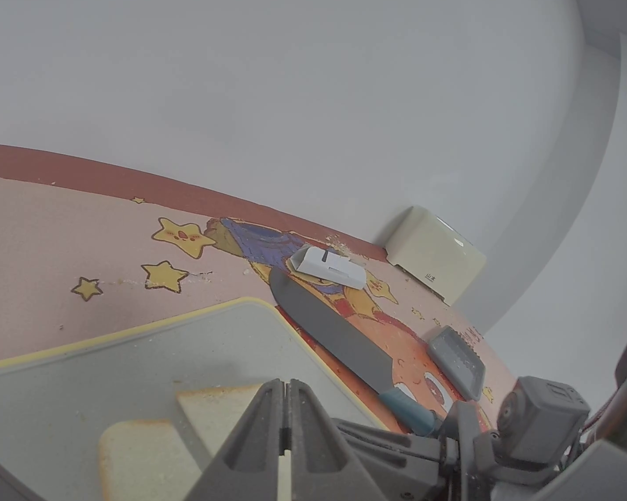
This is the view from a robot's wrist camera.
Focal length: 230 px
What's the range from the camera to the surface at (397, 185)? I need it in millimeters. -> Somewhere near 533 millimeters.
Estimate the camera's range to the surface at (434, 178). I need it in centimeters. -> Somewhere near 54.8 centimeters.
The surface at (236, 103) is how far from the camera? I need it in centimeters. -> 32.0 centimeters or so.
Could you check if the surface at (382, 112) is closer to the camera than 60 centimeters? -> Yes.
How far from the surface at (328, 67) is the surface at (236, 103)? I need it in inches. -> About 6.3 inches.
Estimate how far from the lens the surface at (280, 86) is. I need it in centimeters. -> Looks like 32.3 centimeters.
